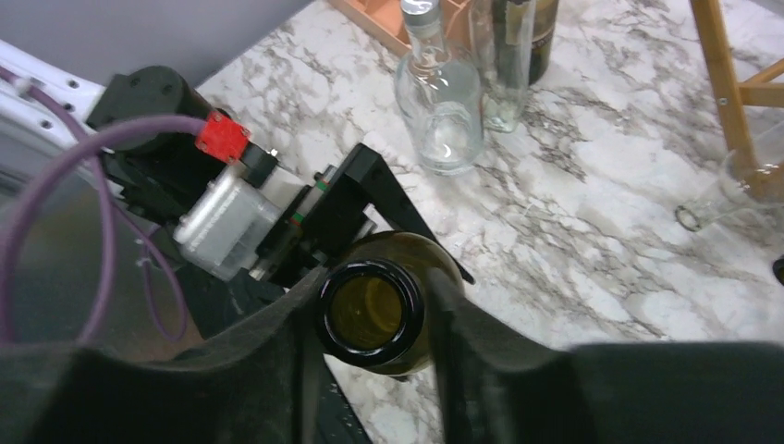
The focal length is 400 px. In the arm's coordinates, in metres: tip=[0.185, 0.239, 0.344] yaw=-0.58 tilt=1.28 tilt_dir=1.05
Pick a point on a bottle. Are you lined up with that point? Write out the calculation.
Bottle: pixel (436, 76)
Going straight down, the gripper lands at: (379, 275)
Error right in the image: about 0.012 m
Error up in the image: about 0.239 m
Image right, in the arm's axes = (cos(yaw), sin(yaw)) = (cos(-0.58), sin(-0.58)) = (0.836, -0.548)
Image up, in the arm's axes = (-sin(yaw), cos(yaw)) = (0.548, 0.836)
Move = error right * image right + error up * image up = 0.012 * (0.836, -0.548) + 0.239 * (0.548, 0.836) = (0.141, 0.193) m
New position = tip + move = (0.185, 0.239) + (0.141, 0.193) = (0.326, 0.432) m
Distance to move = sqrt(0.141^2 + 0.193^2) = 0.239 m
Lined up (within 0.02 m)? 0.239 >= 0.02, so no
